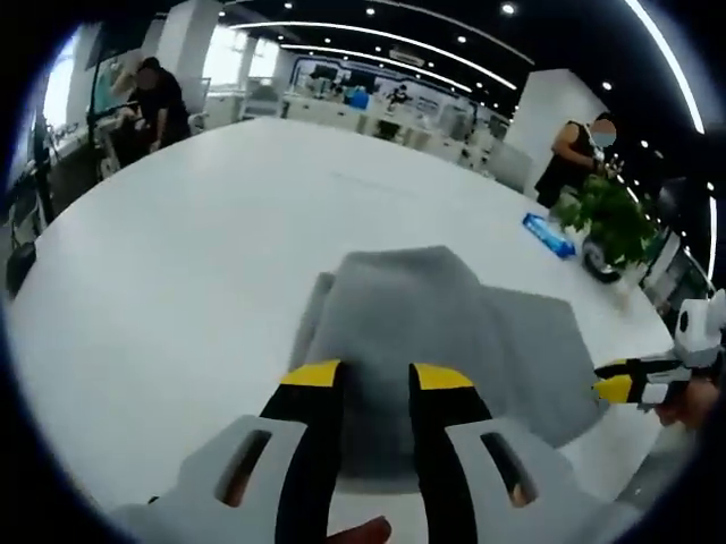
Judging by eye, the spot at [526, 102] is 260 centimetres from the camera.
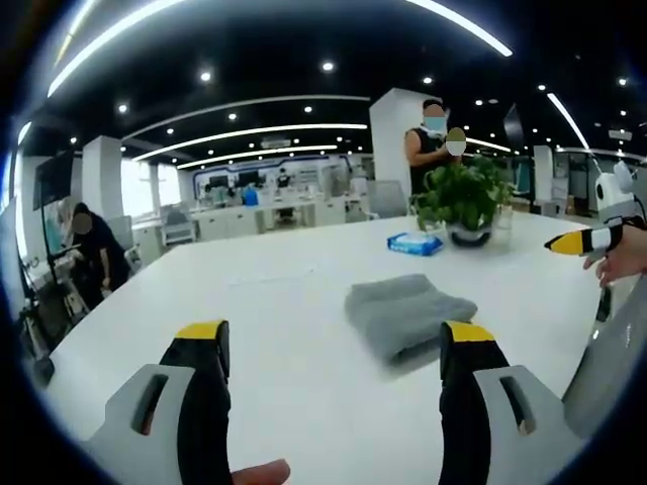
Judging by eye, the spot at [345, 143] is 537 centimetres from the camera.
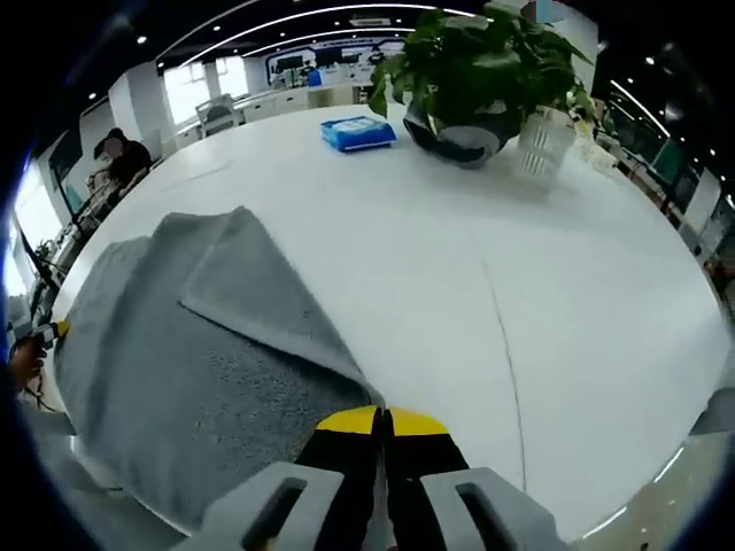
Judging by eye, the spot at [277, 214] is 26 centimetres from the camera.
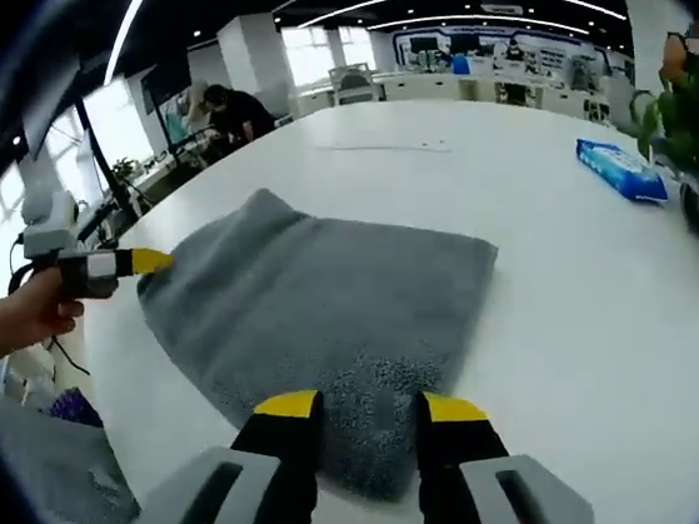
Judging by eye, the spot at [290, 118] is 200 centimetres from the camera.
